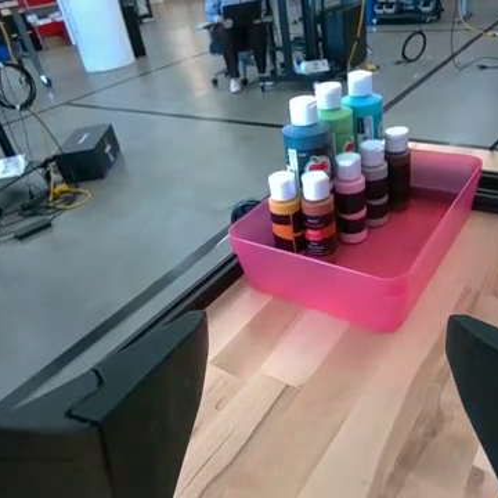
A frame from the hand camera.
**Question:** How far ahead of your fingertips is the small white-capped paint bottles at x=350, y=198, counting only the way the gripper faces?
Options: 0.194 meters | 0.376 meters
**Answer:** 0.376 meters

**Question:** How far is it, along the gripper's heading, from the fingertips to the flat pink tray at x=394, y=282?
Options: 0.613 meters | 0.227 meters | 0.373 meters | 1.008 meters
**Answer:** 0.227 meters

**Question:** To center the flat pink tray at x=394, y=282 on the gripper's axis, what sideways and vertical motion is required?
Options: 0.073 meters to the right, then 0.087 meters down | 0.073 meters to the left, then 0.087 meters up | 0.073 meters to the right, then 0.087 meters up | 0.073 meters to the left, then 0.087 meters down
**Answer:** 0.073 meters to the right, then 0.087 meters down

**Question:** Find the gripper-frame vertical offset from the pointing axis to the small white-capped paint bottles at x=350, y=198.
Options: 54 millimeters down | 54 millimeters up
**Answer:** 54 millimeters down

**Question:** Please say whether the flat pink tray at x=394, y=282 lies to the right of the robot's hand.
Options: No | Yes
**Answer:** Yes

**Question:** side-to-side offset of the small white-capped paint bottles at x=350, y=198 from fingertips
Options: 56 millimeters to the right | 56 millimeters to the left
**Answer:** 56 millimeters to the right

